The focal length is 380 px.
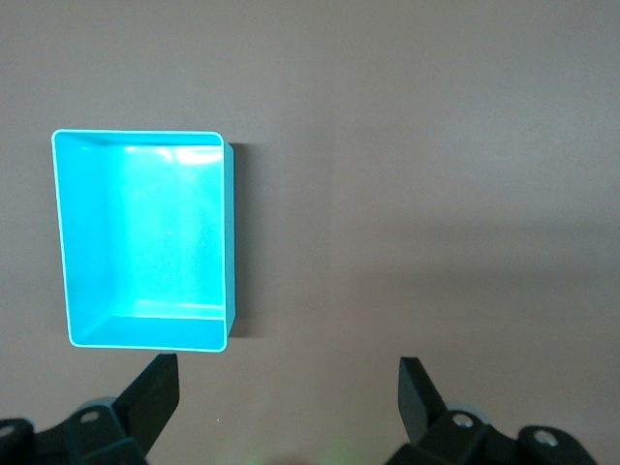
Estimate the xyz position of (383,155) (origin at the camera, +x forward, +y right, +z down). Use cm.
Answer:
(60.6, 11.3, -13.1)

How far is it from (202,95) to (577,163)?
2.014 feet

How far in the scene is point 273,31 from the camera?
580mm

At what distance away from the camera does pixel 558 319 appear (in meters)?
0.642

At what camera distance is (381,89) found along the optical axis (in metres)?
0.590

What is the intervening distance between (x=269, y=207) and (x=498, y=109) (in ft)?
1.306

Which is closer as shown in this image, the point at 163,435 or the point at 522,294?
the point at 522,294

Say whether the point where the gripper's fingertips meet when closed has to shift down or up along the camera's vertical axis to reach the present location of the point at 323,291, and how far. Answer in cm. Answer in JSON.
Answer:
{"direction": "down", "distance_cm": 3.1}

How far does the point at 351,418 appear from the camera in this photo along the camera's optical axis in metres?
0.679

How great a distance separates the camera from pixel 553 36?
57.4 cm

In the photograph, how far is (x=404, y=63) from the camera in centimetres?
58.4

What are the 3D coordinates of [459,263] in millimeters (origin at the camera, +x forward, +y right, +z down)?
(631, 247, 44)

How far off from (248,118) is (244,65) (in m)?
0.082

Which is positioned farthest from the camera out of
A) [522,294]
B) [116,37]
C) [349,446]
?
[349,446]

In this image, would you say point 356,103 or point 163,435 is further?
point 163,435

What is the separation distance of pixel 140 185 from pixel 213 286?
0.207 meters

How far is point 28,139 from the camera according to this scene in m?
0.612

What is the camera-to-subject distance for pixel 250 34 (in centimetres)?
58.1

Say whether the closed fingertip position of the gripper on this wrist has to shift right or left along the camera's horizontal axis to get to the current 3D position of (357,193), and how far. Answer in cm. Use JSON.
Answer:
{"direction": "right", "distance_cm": 8.4}

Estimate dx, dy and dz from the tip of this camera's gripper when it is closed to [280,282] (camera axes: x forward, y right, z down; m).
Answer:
(0.477, -0.045, 0.016)

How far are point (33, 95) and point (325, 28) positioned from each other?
18.95 inches

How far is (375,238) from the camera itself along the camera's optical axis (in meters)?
0.627

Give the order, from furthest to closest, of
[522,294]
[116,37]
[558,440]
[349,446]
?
1. [349,446]
2. [522,294]
3. [116,37]
4. [558,440]

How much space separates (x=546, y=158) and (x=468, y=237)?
0.579 ft

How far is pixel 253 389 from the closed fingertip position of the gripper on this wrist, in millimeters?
561

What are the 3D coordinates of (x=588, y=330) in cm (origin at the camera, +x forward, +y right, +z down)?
(64.4, 47.7, 16.3)

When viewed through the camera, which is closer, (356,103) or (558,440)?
(558,440)
